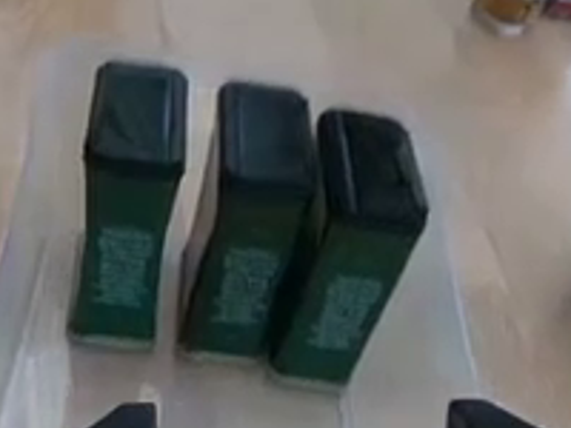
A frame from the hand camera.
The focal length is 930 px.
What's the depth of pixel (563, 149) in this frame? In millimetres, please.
507 millimetres

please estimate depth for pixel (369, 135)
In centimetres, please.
31.5 centimetres

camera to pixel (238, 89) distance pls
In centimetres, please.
31.8 centimetres

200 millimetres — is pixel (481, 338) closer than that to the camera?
nope

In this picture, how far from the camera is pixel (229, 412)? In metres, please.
0.321 metres

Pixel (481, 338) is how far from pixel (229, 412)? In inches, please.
4.6 inches

